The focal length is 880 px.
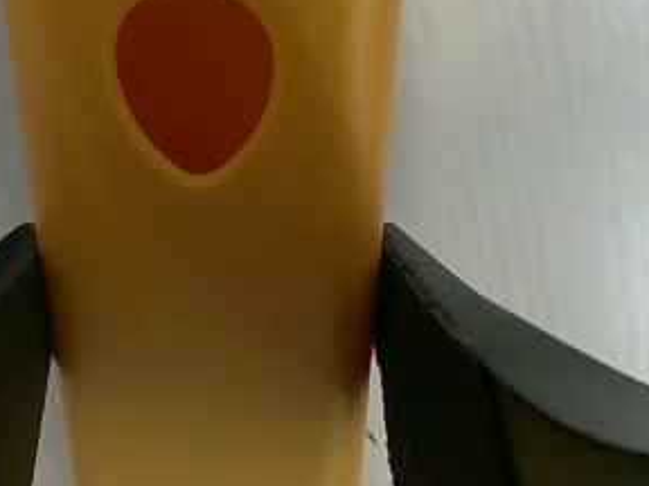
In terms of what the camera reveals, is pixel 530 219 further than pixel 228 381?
Yes

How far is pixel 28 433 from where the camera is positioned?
0.411 feet

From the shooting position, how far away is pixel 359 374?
138mm

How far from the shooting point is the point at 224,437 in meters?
0.137

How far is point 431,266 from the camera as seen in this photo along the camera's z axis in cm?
12.6

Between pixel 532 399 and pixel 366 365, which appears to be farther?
pixel 366 365

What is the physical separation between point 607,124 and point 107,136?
8.8 centimetres

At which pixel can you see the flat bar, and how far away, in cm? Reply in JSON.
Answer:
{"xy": [201, 338], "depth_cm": 12.9}

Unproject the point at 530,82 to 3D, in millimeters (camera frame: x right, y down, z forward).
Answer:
(34, -27, 149)

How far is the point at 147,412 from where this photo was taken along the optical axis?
5.28 inches

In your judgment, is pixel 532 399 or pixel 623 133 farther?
pixel 623 133

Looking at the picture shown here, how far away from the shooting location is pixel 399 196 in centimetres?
15.9

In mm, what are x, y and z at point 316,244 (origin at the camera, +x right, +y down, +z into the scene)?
(-1, 0, 123)

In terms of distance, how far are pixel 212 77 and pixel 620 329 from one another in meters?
0.111

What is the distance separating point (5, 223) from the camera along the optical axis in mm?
153

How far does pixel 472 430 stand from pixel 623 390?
0.049ft

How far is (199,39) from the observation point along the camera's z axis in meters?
0.108
